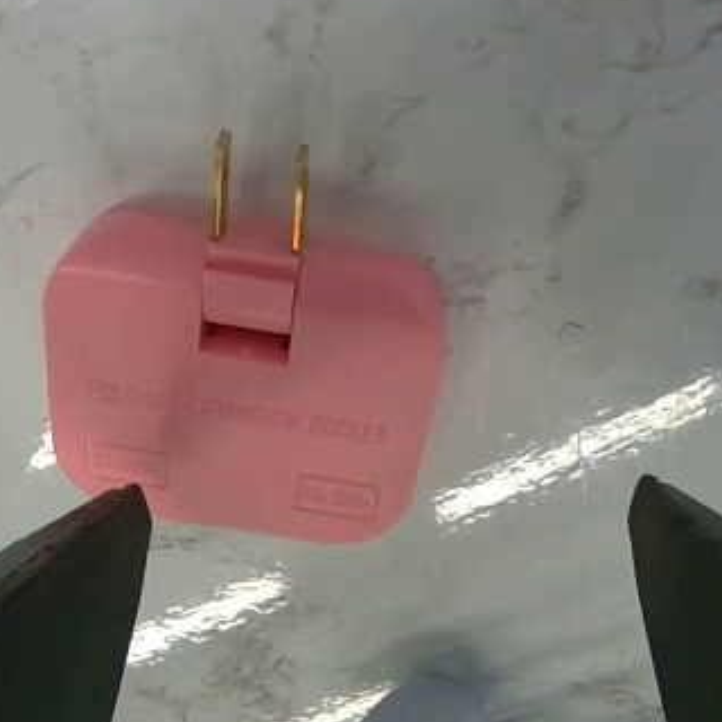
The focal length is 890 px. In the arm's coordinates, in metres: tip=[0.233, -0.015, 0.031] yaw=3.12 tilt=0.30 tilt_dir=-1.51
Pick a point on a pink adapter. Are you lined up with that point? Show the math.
Pink adapter: pixel (242, 373)
Going straight down, the gripper lands at: (386, 478)
Offset right in the picture ≈ -0.022 m
Offset up in the picture ≈ 0.022 m
Picture right, in the arm's axes = (cos(yaw), sin(yaw)) = (cos(3.12), sin(3.12)) = (-1.000, 0.022)
Picture up, in the arm's axes = (-sin(yaw), cos(yaw)) = (-0.022, -1.000)
Move = offset right × picture right + offset up × picture up = -0.022 × (-1.000, 0.022) + 0.022 × (-0.022, -1.000) = (0.022, -0.022) m
New position = tip + move = (0.233, -0.015) + (0.022, -0.022) = (0.255, -0.037) m
Length of the move = √(0.022² + (-0.022)²) = 0.031 m
Lined up (within 0.02 m)? 0.031 ≥ 0.02, so no
